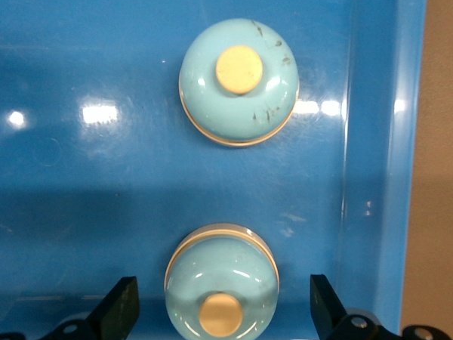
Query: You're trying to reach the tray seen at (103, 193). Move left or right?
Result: left
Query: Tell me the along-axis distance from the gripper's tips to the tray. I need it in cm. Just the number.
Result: 1.0
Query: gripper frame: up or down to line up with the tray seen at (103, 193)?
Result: up
